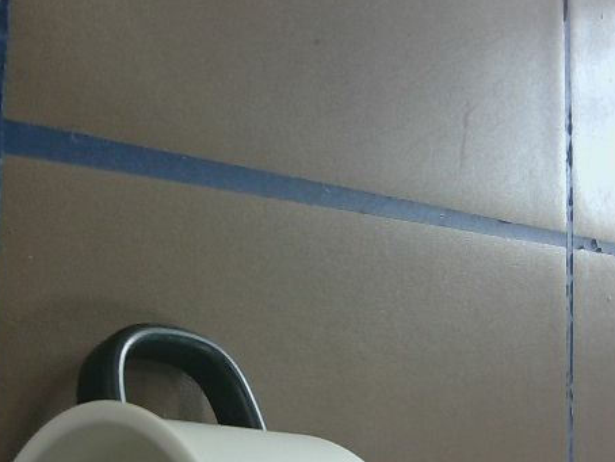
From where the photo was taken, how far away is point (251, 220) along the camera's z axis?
0.783 feet

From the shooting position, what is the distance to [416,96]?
325 mm

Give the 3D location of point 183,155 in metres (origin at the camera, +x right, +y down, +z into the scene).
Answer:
(-0.043, -0.026, 0.217)

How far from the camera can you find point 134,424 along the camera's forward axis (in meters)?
0.14

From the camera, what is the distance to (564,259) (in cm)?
44.8

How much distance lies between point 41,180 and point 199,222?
0.06m

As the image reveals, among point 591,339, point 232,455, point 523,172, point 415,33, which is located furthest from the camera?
point 591,339

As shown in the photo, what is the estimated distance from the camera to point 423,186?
0.33 meters

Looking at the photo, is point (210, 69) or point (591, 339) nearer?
point (210, 69)

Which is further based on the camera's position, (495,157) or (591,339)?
(591,339)

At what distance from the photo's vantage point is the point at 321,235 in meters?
0.27

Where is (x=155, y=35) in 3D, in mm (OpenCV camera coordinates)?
(-51, -66, 212)

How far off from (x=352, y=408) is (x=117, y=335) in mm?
126

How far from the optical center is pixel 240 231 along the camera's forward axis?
0.23 meters

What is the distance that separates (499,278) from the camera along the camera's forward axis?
1.241ft

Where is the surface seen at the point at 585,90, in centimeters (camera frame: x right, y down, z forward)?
(20.8, -10.6, 49.3)

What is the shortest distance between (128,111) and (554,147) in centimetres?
33.2

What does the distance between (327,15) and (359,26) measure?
2.2 centimetres

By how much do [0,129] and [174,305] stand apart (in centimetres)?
7.7

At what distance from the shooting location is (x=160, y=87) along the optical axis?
213mm

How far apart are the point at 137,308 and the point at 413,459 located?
6.86 inches

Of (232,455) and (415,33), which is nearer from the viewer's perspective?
(232,455)

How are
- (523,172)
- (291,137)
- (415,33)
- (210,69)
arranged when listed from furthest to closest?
1. (523,172)
2. (415,33)
3. (291,137)
4. (210,69)
